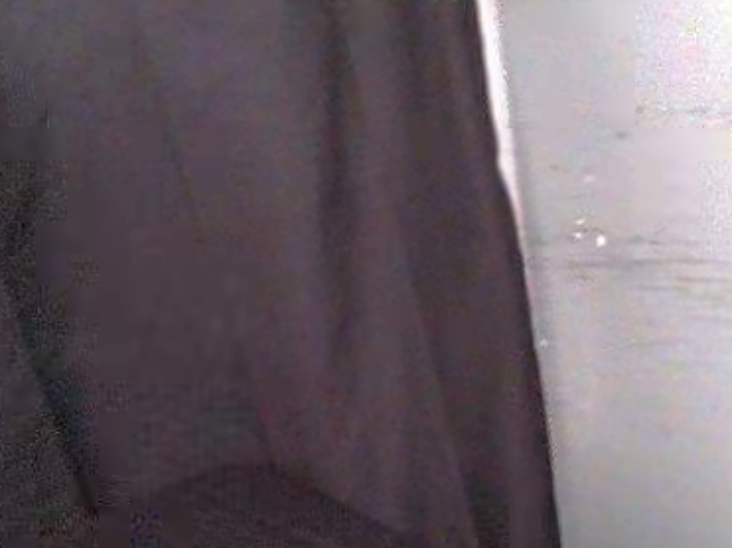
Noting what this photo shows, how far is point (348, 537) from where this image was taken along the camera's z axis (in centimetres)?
62.4

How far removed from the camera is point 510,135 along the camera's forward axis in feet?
2.69

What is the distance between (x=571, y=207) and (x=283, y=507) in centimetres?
40.6

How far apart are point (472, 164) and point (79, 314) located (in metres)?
0.41

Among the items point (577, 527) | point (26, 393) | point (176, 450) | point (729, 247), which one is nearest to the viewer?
point (729, 247)

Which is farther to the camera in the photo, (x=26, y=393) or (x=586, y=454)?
(x=586, y=454)

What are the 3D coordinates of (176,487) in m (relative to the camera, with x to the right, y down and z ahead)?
(-0.196, 0.222, 0.791)

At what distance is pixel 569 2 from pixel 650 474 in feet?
1.53

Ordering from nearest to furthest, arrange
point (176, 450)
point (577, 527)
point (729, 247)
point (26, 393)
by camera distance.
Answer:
point (729, 247) → point (26, 393) → point (176, 450) → point (577, 527)

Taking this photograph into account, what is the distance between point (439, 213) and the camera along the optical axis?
0.82m

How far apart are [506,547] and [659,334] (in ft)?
1.03

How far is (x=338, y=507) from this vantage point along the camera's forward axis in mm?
682

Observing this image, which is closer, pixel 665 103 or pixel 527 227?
pixel 665 103

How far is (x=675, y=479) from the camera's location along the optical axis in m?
0.75

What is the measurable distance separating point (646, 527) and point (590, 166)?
380 mm

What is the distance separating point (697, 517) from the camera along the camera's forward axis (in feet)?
2.42

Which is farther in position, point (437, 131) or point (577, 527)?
point (577, 527)

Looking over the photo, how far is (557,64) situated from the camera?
759 mm

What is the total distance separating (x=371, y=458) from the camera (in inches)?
33.87

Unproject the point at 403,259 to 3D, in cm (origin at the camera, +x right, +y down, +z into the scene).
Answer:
(4.0, -1.5, 83.5)

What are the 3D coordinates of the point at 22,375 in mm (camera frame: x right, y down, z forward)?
(-316, 94, 714)

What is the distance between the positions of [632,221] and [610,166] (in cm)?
5.6

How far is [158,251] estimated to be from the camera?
0.77m
